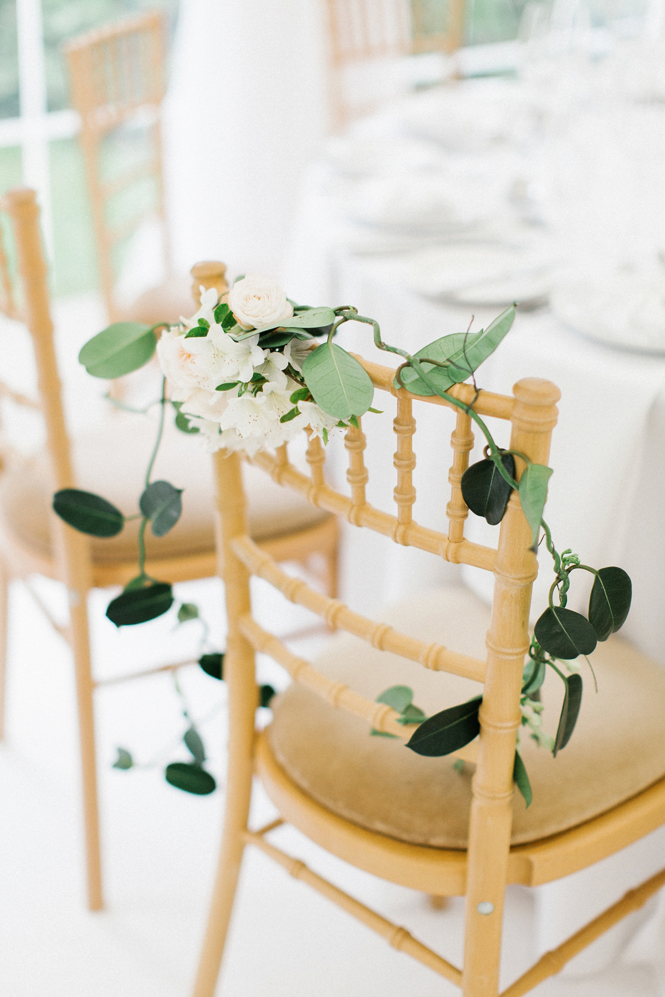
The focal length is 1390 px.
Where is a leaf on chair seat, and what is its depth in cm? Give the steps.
Pixel: (568, 711)
Endpoints: (555, 757), (576, 673)
Size in the image = sqrt((576 - 555)**2 + (757 - 673)**2) = 87 px
Real size ~ 7.5 cm
Depth = focal length * real size / size in the image = 1390 * 7.5 / 87 = 119.8 cm
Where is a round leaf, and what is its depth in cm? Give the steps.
Pixel: (446, 730)
Endpoints: (412, 750), (481, 701)
Size in the image = sqrt((481 - 412)**2 + (750 - 701)**2) = 85 px
Real size ~ 7.4 cm
Depth = focal length * real size / size in the image = 1390 * 7.4 / 85 = 121.0 cm
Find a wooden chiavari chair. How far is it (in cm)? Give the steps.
Pixel: (109, 116)
Endpoints: (112, 26), (142, 319)
Size in the image = sqrt((142 - 112)**2 + (319 - 26)**2) = 295 px
Real size ~ 55.1 cm
Depth = focal length * real size / size in the image = 1390 * 55.1 / 295 = 259.6 cm
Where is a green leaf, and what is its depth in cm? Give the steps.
Pixel: (456, 356)
Endpoints: (396, 387), (513, 319)
Size in the image = sqrt((513 - 396)**2 + (387 - 319)**2) = 135 px
Real size ~ 10.6 cm
Depth = focal length * real size / size in the image = 1390 * 10.6 / 135 = 109.1 cm
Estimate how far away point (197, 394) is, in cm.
117.9
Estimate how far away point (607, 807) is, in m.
1.340
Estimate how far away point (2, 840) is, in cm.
199.5
